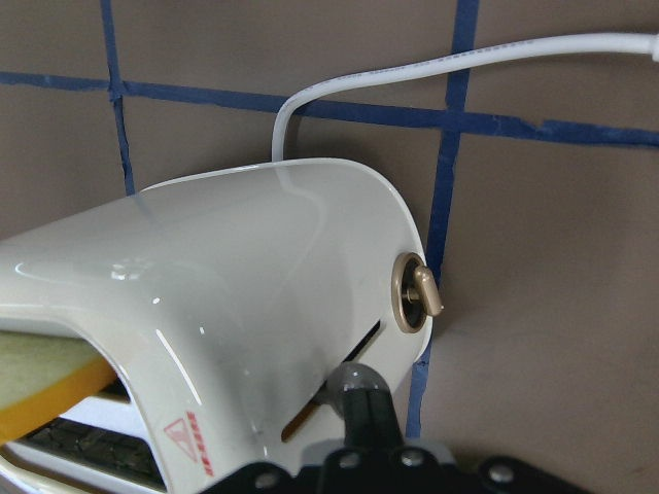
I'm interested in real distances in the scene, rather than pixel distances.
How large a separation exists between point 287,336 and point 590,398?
185mm

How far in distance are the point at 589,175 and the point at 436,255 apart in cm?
8.6

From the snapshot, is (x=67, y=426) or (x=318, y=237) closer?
(x=318, y=237)

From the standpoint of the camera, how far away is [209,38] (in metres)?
0.288

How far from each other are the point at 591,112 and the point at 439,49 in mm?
75

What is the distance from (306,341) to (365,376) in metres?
0.024

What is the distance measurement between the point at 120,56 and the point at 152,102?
39 mm

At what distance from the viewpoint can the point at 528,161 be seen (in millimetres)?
227

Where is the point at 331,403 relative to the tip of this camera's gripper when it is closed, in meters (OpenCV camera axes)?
(-0.012, -0.003, 0.009)

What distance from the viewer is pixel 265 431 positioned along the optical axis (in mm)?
145

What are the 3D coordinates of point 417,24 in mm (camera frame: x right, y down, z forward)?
(39, -106, 229)

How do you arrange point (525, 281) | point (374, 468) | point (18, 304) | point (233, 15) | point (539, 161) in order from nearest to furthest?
point (374, 468)
point (18, 304)
point (539, 161)
point (525, 281)
point (233, 15)

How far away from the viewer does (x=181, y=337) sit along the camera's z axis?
0.465ft

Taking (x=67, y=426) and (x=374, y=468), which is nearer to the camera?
(x=374, y=468)

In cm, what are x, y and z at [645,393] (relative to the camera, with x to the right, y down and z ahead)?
(15.6, 7.6, 23.8)

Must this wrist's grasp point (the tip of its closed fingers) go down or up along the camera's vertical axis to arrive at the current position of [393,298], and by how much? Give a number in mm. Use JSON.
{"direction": "up", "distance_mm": 35}

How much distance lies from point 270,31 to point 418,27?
8.7cm

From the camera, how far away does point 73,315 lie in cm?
15.9

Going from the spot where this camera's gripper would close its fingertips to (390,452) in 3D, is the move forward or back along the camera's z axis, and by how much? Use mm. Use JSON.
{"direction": "back", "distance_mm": 42}

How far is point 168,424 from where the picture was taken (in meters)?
0.154

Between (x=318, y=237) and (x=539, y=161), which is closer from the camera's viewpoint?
(x=318, y=237)

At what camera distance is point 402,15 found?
0.231 metres

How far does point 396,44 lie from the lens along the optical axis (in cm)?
23.7

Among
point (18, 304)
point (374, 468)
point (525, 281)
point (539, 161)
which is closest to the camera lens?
point (374, 468)

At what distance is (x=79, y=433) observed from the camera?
0.236 m

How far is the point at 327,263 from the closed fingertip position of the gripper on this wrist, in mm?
61

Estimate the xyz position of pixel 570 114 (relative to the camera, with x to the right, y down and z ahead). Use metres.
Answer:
(0.105, -0.058, 0.212)
